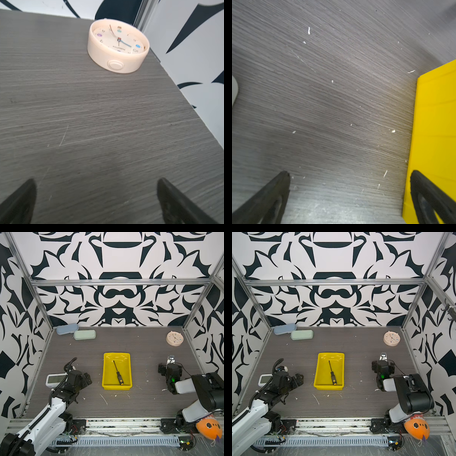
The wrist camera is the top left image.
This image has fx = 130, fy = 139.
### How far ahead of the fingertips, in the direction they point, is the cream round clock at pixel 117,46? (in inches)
8.0

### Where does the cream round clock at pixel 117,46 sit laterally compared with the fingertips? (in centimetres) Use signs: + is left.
-2.9

